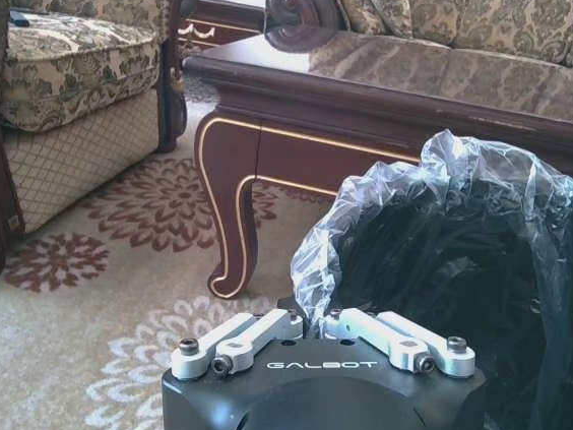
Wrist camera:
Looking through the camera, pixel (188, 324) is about 82.8 cm away.
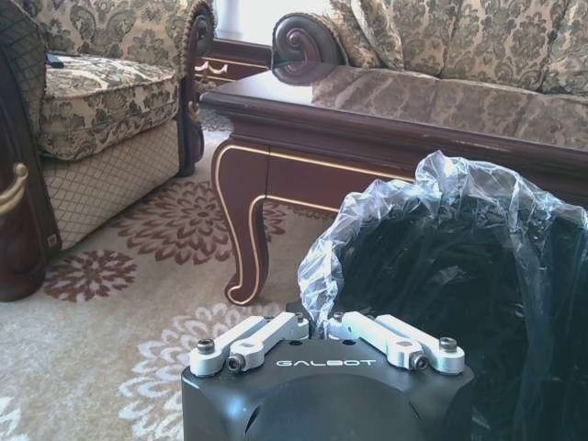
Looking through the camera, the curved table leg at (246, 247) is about 83.0 cm away.
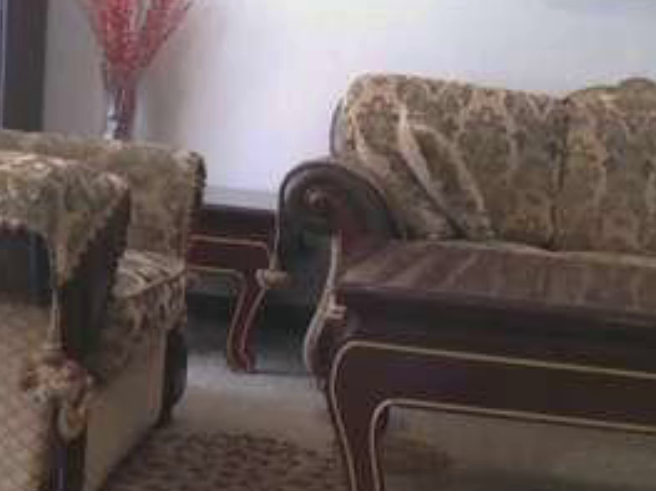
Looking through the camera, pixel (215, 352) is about 327.7 cm away.
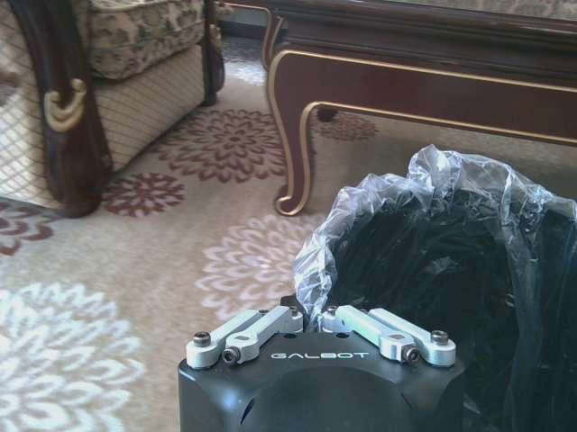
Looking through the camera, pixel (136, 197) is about 97.2 cm away.
